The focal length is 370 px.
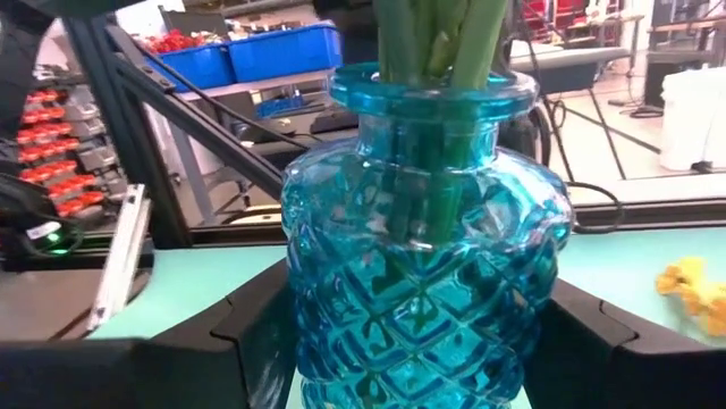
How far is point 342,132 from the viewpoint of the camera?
26.48 inches

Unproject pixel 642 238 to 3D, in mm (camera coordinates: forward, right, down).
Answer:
(317, 238, 30)

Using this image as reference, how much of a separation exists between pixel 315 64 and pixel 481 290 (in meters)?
1.789

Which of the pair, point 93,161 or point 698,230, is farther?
point 93,161

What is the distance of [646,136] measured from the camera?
294.2 centimetres

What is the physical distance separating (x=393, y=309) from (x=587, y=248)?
1.037 feet

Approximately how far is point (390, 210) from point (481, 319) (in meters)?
0.027

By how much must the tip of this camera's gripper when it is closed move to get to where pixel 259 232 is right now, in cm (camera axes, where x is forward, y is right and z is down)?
(33.1, -14.2, 1.5)

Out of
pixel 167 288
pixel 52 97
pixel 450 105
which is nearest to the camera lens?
pixel 450 105

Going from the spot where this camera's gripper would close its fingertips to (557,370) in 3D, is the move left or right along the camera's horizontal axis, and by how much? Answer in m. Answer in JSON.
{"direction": "right", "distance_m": 0.028}

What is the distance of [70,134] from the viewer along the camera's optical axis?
109.05 inches

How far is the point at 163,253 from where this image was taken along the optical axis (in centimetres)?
39.6

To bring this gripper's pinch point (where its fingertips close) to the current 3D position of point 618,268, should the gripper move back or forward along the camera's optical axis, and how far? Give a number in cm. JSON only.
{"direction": "forward", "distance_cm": 18.2}

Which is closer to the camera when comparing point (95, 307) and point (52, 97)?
point (95, 307)

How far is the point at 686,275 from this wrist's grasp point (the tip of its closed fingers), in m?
0.251

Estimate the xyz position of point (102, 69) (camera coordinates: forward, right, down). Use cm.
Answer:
(34.1, -25.0, -12.5)

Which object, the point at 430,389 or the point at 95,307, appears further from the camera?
the point at 95,307

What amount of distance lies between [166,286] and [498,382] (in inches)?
14.72

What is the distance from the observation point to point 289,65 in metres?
1.716

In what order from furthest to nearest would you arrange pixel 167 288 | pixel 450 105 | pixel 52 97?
pixel 52 97 > pixel 167 288 > pixel 450 105

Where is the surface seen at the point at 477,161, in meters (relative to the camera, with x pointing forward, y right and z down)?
(0.070, 0.020, -0.008)

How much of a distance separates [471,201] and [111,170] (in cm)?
363.7

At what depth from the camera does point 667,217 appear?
34.5 cm

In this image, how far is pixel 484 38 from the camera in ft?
0.208

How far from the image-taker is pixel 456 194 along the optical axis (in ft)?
0.220

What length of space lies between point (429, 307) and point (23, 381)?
0.179ft

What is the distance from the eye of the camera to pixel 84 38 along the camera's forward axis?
331 millimetres
